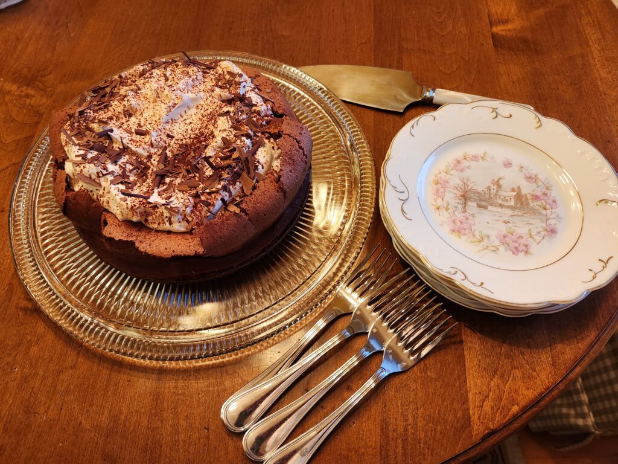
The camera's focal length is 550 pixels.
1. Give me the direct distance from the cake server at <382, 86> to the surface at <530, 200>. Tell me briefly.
roughly 193 millimeters
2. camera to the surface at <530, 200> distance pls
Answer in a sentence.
The camera is 495 millimeters from the surface at <530, 200>.
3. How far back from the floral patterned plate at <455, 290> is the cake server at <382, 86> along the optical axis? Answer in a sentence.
That's about 141 millimeters.
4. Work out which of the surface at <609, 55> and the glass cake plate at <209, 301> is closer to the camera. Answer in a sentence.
The glass cake plate at <209, 301> is in front.
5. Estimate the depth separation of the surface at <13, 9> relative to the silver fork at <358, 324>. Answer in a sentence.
My estimate is 239 millimeters.
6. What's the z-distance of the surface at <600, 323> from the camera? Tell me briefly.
About 444 millimeters from the camera.
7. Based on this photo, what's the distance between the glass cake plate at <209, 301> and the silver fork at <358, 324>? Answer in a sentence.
My estimate is 129 millimeters.
